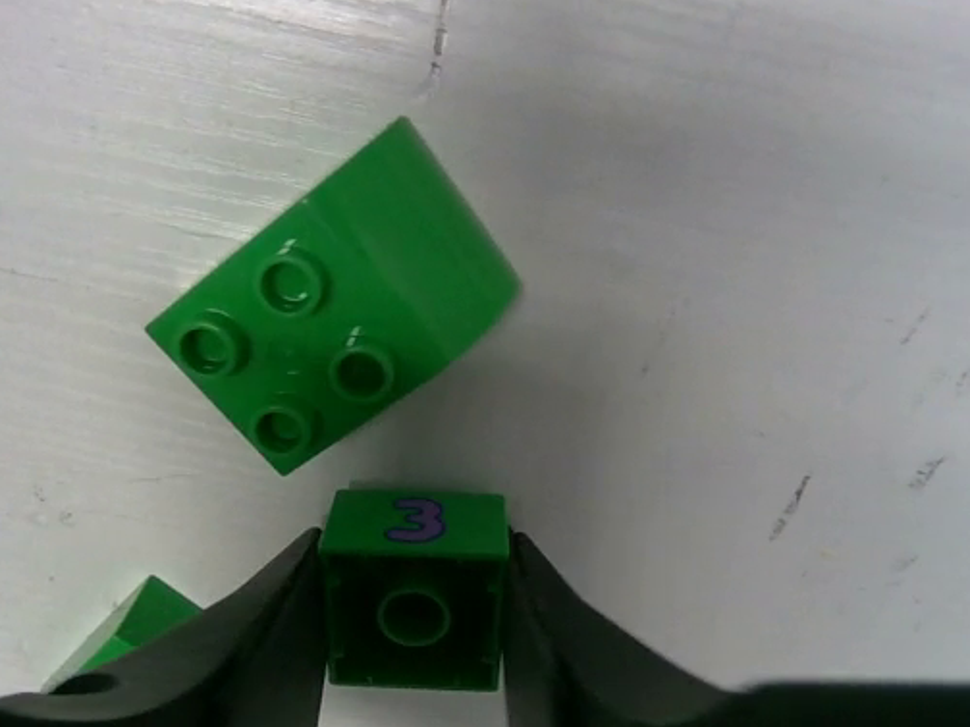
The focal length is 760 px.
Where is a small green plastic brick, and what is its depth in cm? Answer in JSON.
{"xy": [378, 278], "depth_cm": 10.8}
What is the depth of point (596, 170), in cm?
11.7
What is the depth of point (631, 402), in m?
0.14
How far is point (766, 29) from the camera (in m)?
0.11
